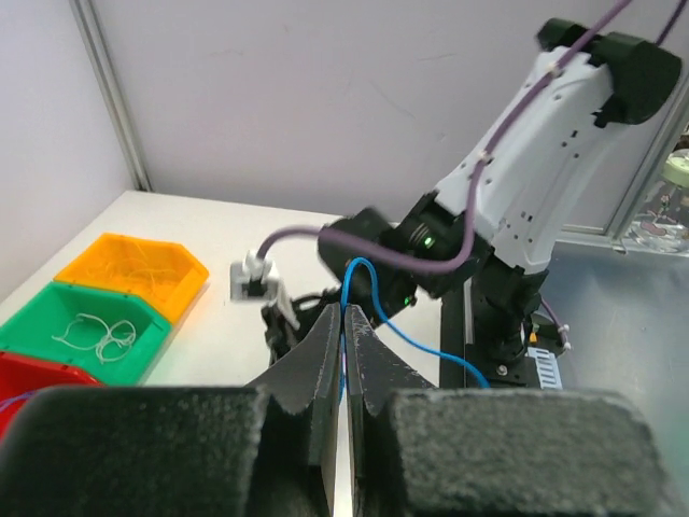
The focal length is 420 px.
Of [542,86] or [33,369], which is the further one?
[33,369]

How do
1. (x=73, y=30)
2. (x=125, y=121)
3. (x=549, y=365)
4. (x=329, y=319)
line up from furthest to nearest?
1. (x=125, y=121)
2. (x=73, y=30)
3. (x=549, y=365)
4. (x=329, y=319)

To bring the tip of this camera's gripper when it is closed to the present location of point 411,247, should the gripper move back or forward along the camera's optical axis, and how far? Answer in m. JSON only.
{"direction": "forward", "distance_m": 0.222}

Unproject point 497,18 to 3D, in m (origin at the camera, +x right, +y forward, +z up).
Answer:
(0.237, 0.654, 0.385)

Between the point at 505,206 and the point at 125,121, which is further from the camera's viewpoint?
the point at 125,121

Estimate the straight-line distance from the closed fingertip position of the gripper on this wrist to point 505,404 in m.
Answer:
0.118

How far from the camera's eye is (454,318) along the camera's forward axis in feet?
2.201

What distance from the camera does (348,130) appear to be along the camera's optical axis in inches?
31.97

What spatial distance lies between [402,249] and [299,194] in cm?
58.7

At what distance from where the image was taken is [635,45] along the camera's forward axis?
0.342m

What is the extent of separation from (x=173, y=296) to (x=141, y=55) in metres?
0.488

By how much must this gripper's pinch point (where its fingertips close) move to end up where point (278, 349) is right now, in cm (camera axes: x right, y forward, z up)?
(-6.0, 23.3, -5.9)

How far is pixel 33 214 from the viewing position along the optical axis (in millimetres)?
718

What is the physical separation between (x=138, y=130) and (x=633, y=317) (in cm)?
100.4

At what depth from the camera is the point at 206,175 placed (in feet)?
3.055

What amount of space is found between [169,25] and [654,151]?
2.886 ft

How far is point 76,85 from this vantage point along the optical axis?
769mm

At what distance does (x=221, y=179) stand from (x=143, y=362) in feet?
1.623

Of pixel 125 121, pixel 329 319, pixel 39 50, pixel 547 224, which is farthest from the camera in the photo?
pixel 125 121

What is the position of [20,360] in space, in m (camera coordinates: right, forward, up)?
(-0.389, 0.498, -0.113)

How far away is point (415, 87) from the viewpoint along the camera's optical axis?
741 mm

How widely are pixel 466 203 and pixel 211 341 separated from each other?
424 millimetres

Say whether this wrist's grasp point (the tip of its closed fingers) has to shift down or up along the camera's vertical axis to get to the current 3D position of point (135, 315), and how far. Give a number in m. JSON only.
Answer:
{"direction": "down", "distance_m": 0.053}

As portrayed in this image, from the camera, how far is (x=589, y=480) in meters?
0.029

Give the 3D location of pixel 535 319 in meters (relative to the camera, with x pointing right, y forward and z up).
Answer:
(0.297, 0.661, -0.085)

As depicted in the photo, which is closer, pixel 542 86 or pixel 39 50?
pixel 542 86

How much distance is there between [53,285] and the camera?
1.944 feet
